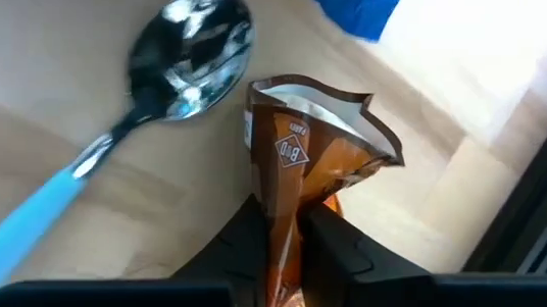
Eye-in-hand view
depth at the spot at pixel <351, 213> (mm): 140
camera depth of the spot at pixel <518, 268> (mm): 164
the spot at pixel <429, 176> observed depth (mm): 150
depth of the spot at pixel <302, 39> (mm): 114
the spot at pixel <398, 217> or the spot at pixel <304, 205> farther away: spot at pixel <398, 217>
